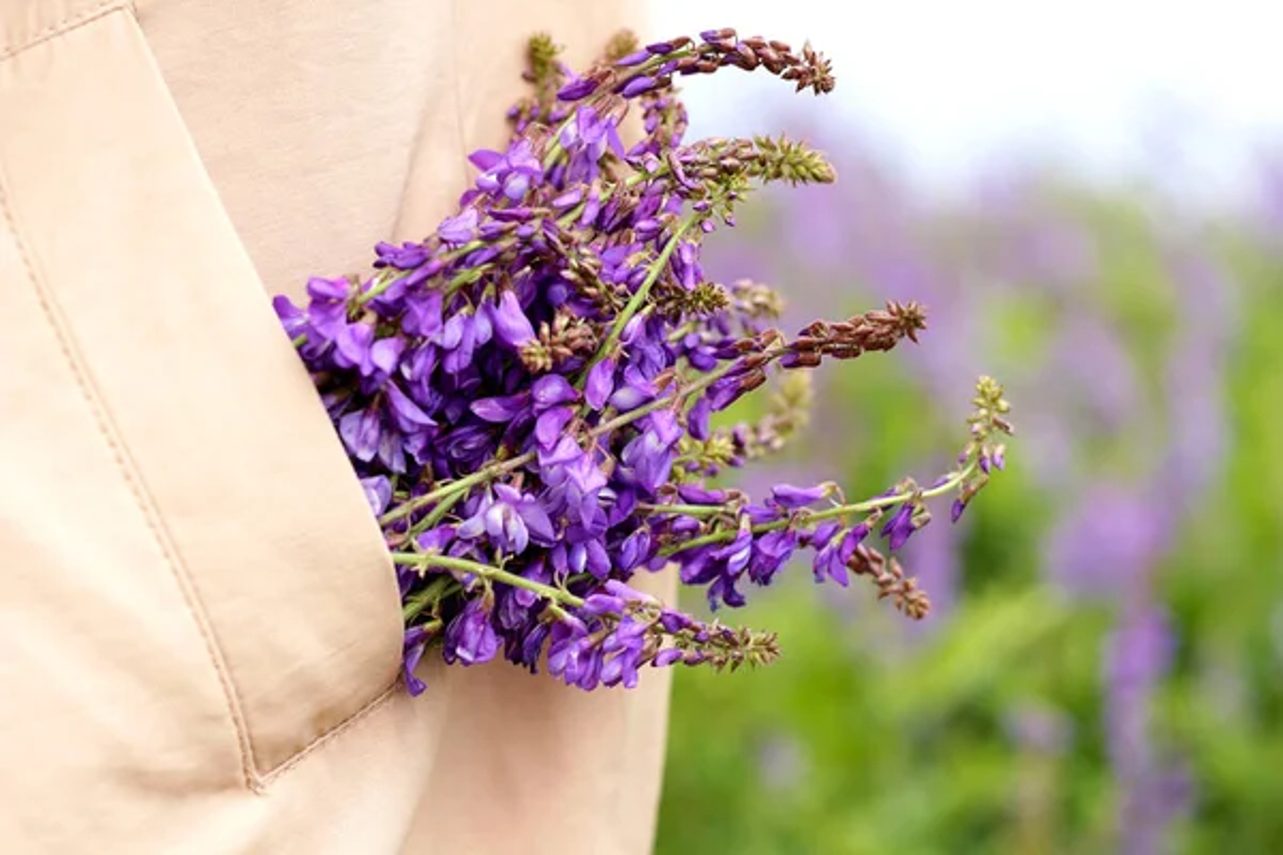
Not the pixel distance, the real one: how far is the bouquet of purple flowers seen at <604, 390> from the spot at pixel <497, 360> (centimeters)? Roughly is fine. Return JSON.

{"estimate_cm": 3}

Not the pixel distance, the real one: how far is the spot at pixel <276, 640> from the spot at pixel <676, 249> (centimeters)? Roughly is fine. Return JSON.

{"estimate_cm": 12}

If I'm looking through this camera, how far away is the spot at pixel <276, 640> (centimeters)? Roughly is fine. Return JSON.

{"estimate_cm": 52}

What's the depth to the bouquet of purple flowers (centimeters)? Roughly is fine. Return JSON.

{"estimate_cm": 53}

